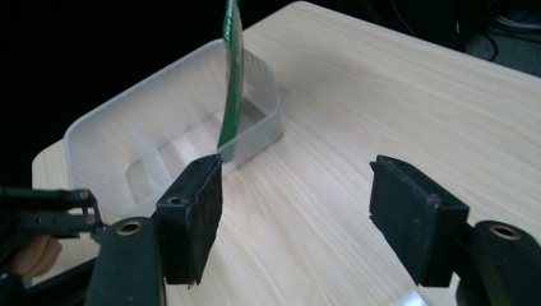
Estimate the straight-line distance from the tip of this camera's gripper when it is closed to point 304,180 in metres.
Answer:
0.203

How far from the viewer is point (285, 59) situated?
47.3 centimetres

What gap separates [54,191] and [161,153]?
191 mm

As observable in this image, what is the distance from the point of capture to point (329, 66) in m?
0.428

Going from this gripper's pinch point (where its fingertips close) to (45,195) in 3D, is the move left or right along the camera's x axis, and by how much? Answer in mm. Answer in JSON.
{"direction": "left", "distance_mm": 181}

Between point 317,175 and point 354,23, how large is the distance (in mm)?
324

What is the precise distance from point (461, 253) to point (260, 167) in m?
0.280

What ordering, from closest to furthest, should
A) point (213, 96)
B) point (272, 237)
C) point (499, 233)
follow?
point (499, 233) → point (272, 237) → point (213, 96)

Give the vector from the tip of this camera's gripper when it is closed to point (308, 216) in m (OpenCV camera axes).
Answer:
(0.030, 0.058, 0.172)

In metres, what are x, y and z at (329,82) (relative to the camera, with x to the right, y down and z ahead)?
(0.087, -0.103, 0.405)

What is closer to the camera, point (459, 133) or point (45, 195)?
point (45, 195)

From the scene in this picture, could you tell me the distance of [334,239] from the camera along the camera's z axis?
263 mm

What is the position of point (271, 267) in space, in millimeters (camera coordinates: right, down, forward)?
(1, 108, 263)

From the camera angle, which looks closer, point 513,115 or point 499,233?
point 499,233

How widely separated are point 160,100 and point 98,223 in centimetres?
20.5

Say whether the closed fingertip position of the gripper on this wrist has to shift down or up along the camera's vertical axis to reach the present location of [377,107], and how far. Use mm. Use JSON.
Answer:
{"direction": "up", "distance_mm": 64}

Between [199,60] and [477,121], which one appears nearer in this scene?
[477,121]

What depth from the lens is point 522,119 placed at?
0.289m

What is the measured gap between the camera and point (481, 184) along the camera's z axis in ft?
0.846

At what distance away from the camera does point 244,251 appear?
0.278 metres

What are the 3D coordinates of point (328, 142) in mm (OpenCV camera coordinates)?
(71, -13, 338)

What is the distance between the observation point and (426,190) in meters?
0.074

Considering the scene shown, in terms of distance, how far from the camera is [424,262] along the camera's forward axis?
0.072 metres

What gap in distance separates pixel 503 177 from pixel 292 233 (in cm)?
20.4

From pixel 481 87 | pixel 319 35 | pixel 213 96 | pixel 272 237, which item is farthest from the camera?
pixel 319 35

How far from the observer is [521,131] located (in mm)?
280

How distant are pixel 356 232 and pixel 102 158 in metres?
0.325
